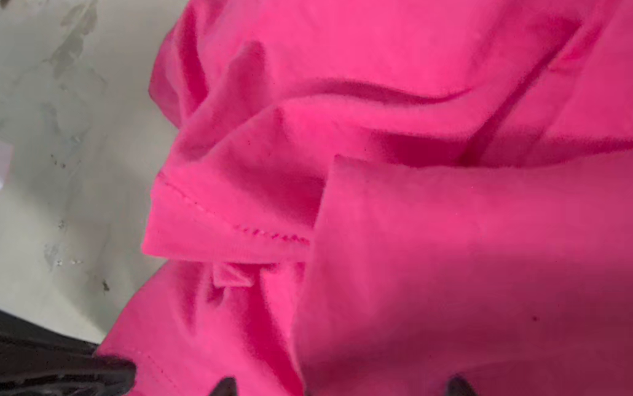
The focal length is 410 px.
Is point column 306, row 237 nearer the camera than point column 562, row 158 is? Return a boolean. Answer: False
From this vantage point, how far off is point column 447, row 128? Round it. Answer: About 12 centimetres.
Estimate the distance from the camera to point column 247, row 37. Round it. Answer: About 17 centimetres.
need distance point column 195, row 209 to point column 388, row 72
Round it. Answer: About 8 centimetres.
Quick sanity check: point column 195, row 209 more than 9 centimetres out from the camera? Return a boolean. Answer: True
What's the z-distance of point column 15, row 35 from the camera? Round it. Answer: About 36 centimetres.
